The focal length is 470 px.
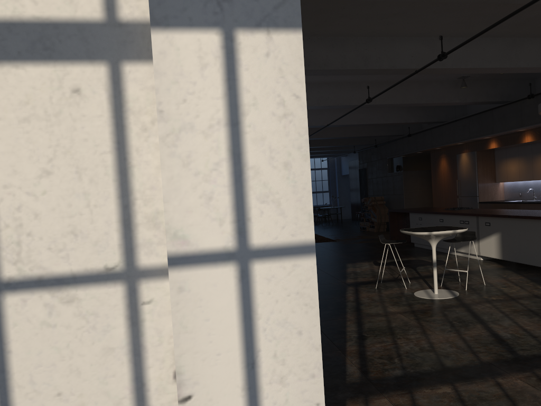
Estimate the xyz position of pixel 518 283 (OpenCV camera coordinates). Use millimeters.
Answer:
(3462, 1070, 7114)

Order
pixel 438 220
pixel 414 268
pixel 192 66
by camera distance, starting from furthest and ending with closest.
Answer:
pixel 438 220
pixel 414 268
pixel 192 66

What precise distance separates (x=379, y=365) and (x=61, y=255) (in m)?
3.42

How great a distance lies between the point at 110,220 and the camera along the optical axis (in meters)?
1.33

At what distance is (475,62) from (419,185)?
355 inches

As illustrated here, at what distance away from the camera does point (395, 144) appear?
16.8m

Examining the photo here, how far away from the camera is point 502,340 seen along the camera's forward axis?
15.2 ft

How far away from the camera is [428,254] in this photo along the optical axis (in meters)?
10.8

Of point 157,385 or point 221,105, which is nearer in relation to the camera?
point 221,105

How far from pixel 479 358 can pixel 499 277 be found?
386 cm

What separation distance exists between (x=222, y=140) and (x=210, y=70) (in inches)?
7.4

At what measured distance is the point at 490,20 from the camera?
6969 millimetres

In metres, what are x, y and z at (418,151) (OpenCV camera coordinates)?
(4.13, -2.00, 15.13)

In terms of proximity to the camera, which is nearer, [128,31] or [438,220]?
[128,31]

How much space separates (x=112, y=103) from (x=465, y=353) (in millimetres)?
4007

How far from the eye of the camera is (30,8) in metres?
1.28

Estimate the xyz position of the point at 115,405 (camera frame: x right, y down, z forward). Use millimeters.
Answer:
(-502, 554, 1347)

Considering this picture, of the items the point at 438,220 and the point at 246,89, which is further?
the point at 438,220

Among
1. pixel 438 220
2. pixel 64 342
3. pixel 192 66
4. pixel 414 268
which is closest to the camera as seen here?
pixel 192 66

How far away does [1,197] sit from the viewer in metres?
1.27

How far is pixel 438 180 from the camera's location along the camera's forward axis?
1494 cm

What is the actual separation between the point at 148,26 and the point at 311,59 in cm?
618

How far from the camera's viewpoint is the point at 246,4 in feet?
4.13
